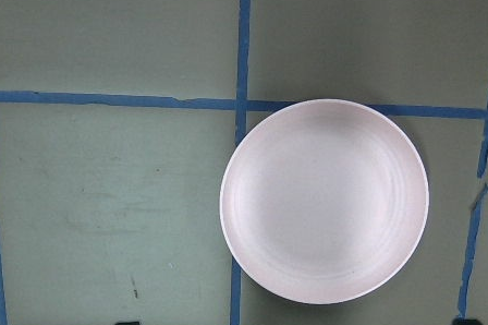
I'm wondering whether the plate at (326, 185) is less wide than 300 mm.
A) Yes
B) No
A) Yes
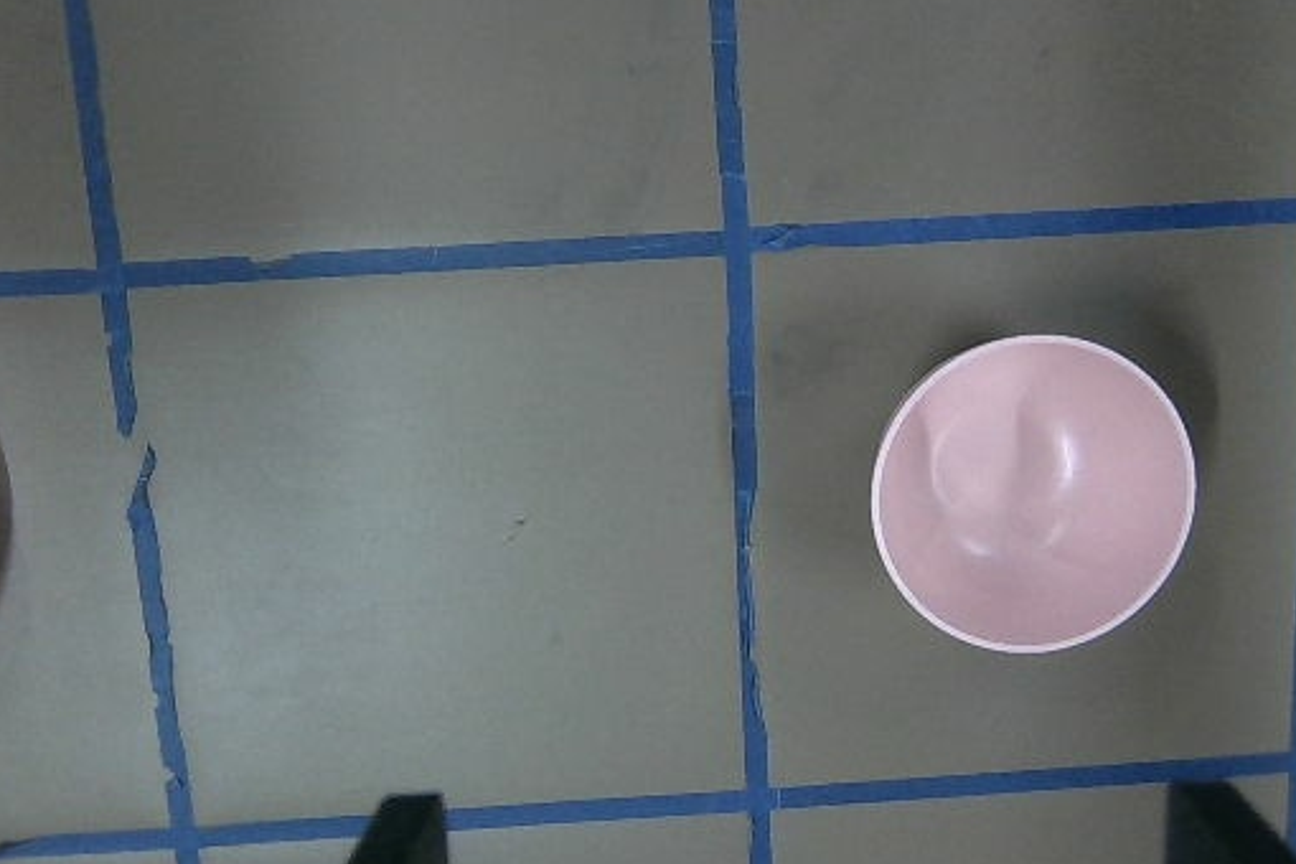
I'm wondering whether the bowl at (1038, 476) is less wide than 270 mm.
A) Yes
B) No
A) Yes
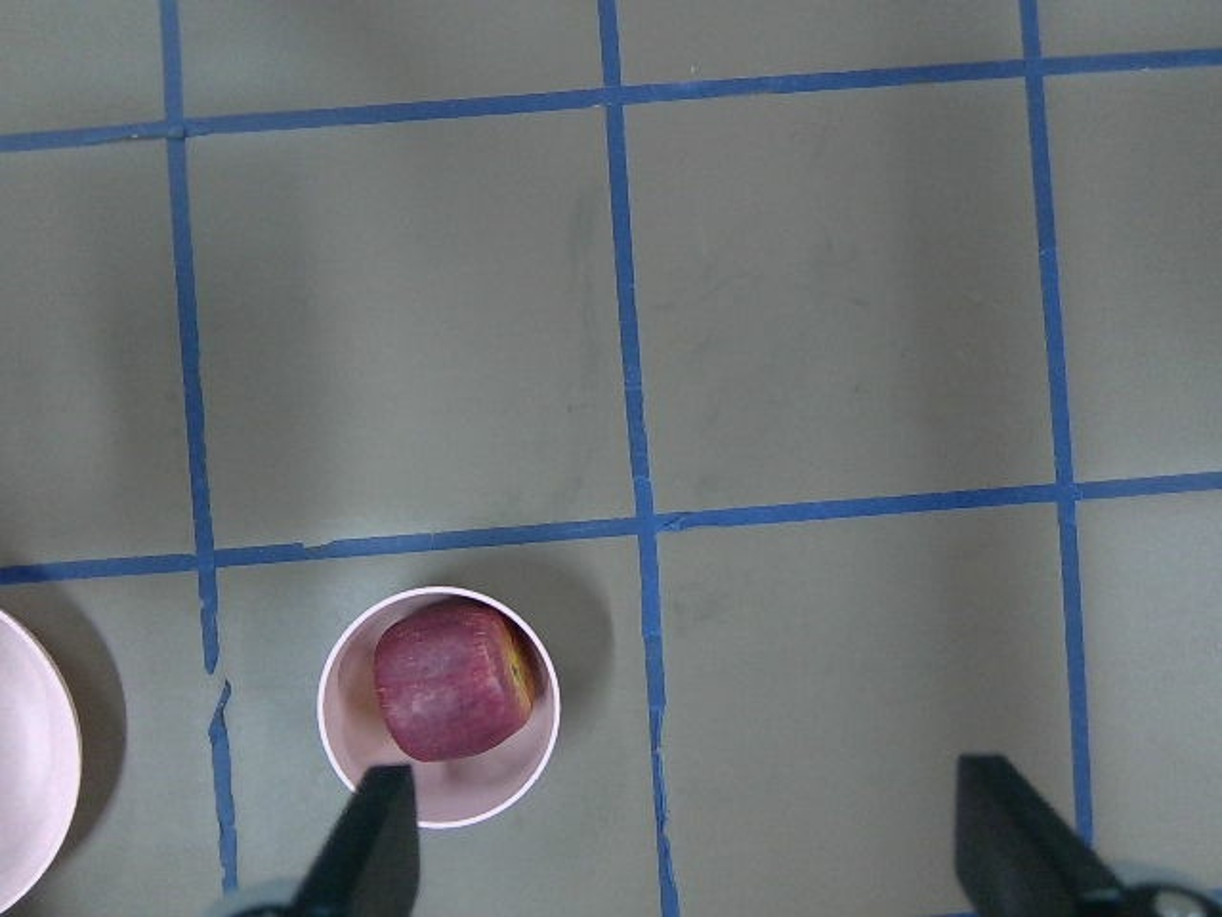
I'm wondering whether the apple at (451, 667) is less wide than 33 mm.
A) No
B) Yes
A) No
